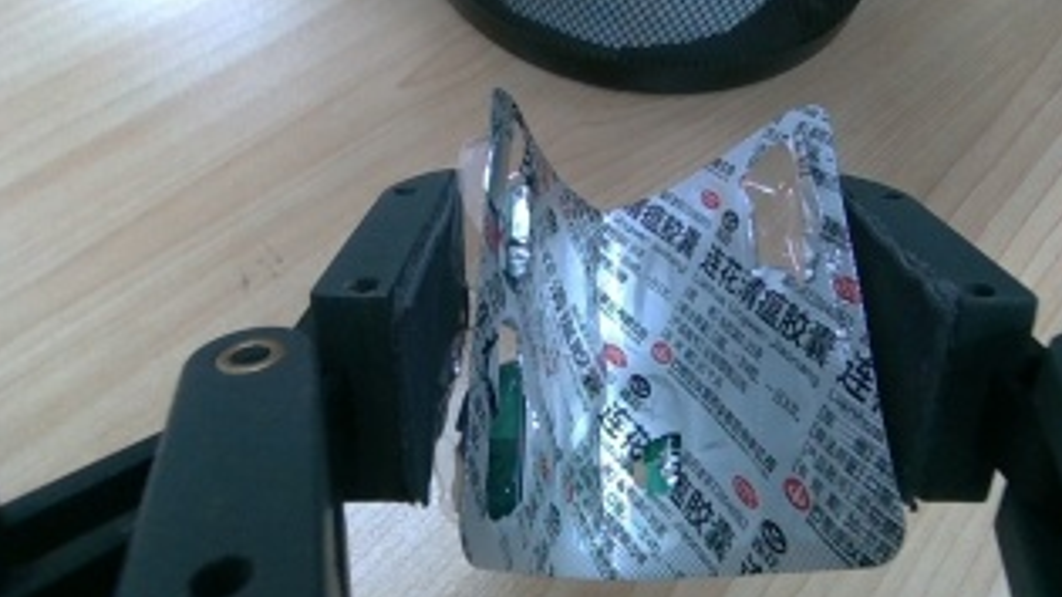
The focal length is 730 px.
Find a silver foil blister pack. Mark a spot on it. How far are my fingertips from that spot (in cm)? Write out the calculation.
Where the fingertips would meet: pixel (658, 252), depth ≈ 11.2 cm
Silver foil blister pack: pixel (675, 453), depth ≈ 9.4 cm
Ahead = object depth − fingertip depth = 9.4 − 11.2 = -1.8 cm
Right of the fingertips ≈ 0.1 cm
Down from the fingertips ≈ 2.6 cm
Straight-line distance = √(ahead² + right² + down²) = √((-1.8)² + 0.1² + 2.6²) = 3.2 cm
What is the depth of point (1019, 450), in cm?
7.7
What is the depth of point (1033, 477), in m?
0.074
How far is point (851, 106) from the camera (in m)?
0.273
